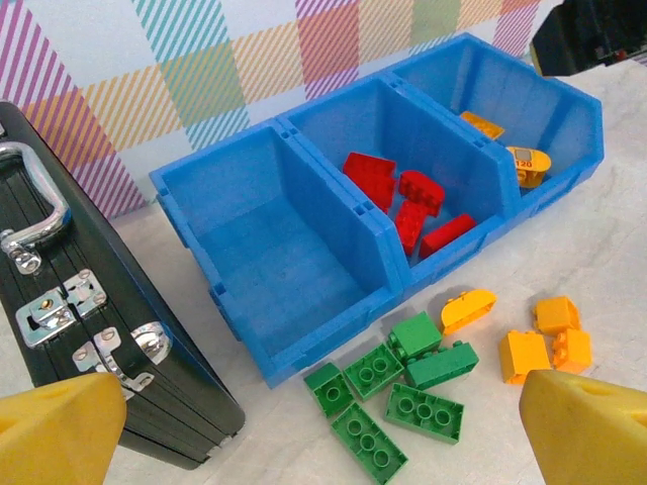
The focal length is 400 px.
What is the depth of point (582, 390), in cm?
7.7
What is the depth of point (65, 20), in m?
0.378
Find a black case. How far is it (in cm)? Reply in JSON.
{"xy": [88, 312], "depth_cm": 20.2}
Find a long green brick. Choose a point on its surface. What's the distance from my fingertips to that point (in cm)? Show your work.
Where the fingertips would meet: at (321, 393), depth: about 9.3 cm
Long green brick: at (432, 369), depth: about 35.6 cm
Forward = object depth - fingertip depth = 35.6 - 9.3 = 26.3 cm
Right of the fingertips: about 10.2 cm
Down from the fingertips: about 7.8 cm
Straight-line distance = sqrt(forward^2 + right^2 + down^2) = sqrt(26.3^2 + 10.2^2 + 7.8^2) = 29.3 cm
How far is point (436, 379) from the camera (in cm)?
35.8
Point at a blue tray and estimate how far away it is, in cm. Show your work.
Position in the image: (301, 260)
Edges: (342, 89), (447, 272)
Apparent span = sqrt((447 - 342)^2 + (272 - 89)^2) = 211 px
True span: about 24.7 cm
Depth = focal length * true span / apparent span = 400 * 24.7 / 211 = 46.8 cm
